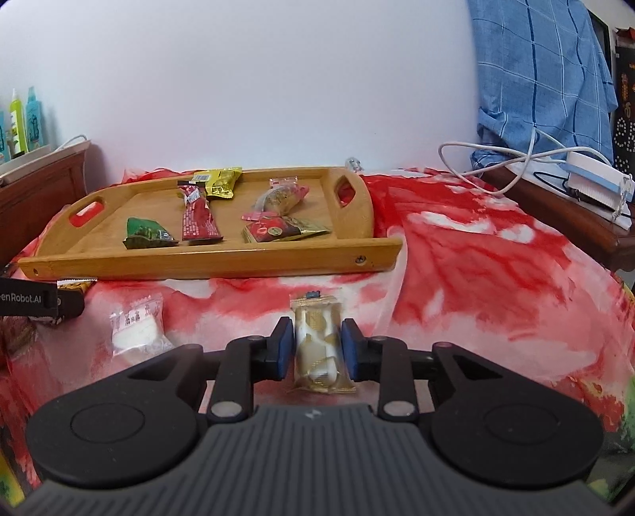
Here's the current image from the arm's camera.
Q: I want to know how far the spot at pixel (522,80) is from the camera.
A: 462 mm
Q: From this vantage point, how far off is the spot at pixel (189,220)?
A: 264 mm
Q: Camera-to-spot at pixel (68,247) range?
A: 252 mm
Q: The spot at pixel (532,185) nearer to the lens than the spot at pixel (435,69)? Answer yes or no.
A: yes
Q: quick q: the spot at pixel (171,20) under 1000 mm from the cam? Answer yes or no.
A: yes
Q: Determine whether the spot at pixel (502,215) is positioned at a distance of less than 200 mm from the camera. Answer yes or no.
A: no
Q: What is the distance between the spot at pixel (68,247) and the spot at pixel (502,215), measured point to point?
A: 564 mm
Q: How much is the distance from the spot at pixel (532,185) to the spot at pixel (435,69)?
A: 338 mm
